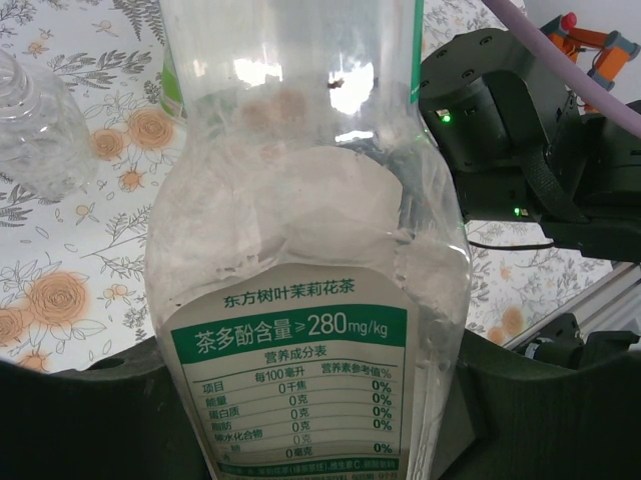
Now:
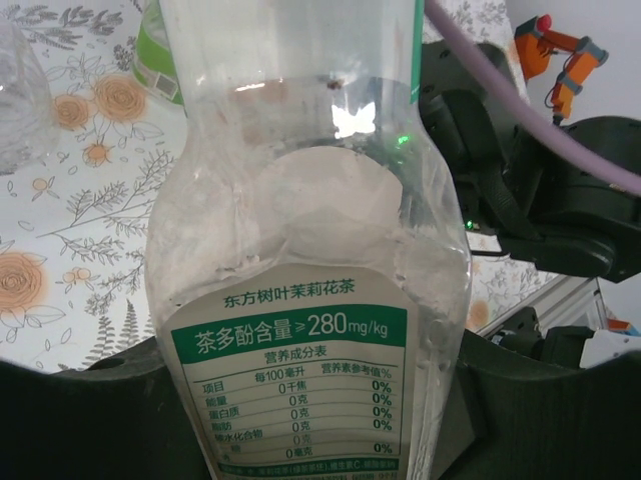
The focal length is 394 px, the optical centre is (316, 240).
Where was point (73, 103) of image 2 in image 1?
[110, 136]
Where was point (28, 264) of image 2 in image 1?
[73, 282]
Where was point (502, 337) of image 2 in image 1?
[538, 345]
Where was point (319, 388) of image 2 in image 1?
moved
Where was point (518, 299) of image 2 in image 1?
[555, 305]
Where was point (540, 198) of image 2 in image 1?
moved
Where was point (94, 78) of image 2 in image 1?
[127, 112]
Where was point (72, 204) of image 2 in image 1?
[110, 227]
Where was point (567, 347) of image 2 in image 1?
[607, 354]
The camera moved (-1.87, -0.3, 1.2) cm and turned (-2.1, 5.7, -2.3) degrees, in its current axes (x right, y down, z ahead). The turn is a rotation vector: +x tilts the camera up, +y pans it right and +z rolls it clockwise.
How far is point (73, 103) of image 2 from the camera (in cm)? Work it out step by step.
In image 1: (110, 136)
Lens distortion: small
Corrected for the turn = (110, 136) rotated by (2.1, -5.7, 2.3) degrees = (60, 104)
Parallax in x = 60 - 73 = -13 px
Pixels from centre = 60 - 316 = -256 px
Depth = (focal length * move right - pixels from centre * move ahead) / parallax = (394 * (-1.87) - (-256) * 1.2) / (-13) = (-736.78 - (-307.2)) / (-13) = -429.58 / (-13) = 33.0 cm
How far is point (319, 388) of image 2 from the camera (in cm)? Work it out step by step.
In image 1: it moved, so can't triangulate
Estimated depth: about 7.1 cm
